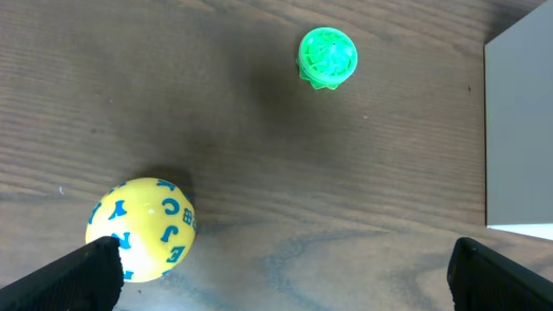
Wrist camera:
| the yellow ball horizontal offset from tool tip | 79mm to the left |
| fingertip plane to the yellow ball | 88mm |
